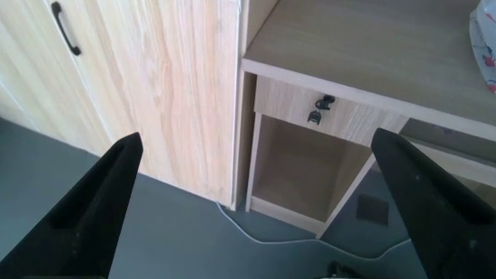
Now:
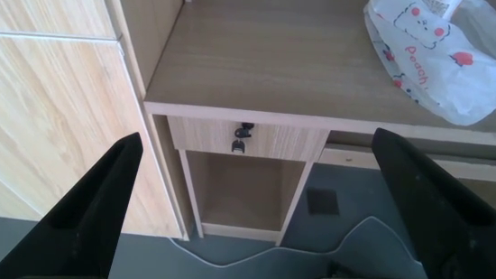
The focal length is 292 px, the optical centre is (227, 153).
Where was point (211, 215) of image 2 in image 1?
[262, 191]
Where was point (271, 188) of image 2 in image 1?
[326, 181]
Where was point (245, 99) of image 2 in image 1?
[334, 73]
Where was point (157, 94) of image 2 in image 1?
[255, 54]
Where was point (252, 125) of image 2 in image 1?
[333, 100]
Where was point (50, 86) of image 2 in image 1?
[169, 30]
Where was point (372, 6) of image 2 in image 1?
[482, 7]
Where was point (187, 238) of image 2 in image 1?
[233, 208]
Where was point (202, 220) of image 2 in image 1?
[253, 194]
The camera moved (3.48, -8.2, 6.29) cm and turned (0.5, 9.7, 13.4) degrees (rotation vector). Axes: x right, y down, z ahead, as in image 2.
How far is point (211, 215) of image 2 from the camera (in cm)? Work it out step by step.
In image 1: (262, 191)
Lens distortion: small
With the camera's turn undone = (262, 191) rotated by (-0.5, -9.7, -13.4) degrees = (221, 190)
Parallax in y = 190 − 215 = -25 px
Pixels from centre = 190 − 153 = 37 px
Depth = (focal length × move down − pixels from centre × move ahead) ÷ parallax = (292 × (-8.2) − 37 × 6.29) ÷ (-25) = (-2394.4 − 232.73) ÷ (-25) = -2627.13 ÷ (-25) = 105.1 cm
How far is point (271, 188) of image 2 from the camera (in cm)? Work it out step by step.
In image 1: (326, 181)
Lens distortion: small
With the camera's turn undone = (326, 181) rotated by (-0.5, -9.7, -13.4) degrees = (278, 165)
Parallax in y = 165 − 188 = -23 px
Pixels from centre = 165 − 153 = 12 px
Depth = (focal length × move down − pixels from centre × move ahead) ÷ parallax = (292 × (-8.2) − 12 × 6.29) ÷ (-23) = (-2394.4 − 75.48) ÷ (-23) = -2469.88 ÷ (-23) = 107.4 cm
